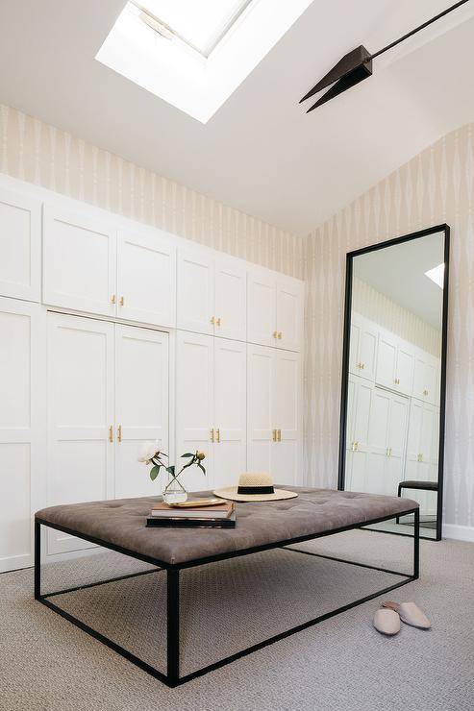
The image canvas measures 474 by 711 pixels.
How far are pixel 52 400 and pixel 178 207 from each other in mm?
1733

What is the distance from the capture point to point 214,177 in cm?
412

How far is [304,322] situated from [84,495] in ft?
8.56

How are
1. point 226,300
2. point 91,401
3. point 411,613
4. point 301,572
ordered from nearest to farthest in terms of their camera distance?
point 411,613
point 301,572
point 91,401
point 226,300

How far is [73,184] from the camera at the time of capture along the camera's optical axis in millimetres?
3418

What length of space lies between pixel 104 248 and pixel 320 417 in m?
2.41

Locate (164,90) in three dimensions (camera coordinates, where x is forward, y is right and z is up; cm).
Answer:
(338, -44, 162)

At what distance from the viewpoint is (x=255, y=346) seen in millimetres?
4523

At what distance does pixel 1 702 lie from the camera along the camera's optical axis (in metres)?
1.54

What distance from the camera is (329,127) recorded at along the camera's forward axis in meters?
3.94

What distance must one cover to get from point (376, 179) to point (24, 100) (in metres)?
2.79

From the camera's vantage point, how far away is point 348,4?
3.08 meters

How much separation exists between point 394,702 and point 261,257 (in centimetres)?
367

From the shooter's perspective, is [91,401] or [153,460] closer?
[153,460]

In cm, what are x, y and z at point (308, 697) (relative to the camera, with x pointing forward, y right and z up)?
(157, 20, -97)

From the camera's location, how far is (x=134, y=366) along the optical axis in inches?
142

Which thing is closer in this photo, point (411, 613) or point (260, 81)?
point (411, 613)

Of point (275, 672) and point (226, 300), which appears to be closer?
point (275, 672)

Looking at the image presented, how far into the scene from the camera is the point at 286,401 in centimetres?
480

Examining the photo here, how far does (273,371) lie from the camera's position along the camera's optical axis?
4.69 m

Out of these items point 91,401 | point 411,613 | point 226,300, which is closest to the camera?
point 411,613

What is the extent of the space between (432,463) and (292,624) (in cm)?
223

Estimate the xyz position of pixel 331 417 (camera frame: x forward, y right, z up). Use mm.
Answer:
(4770, 812, -535)
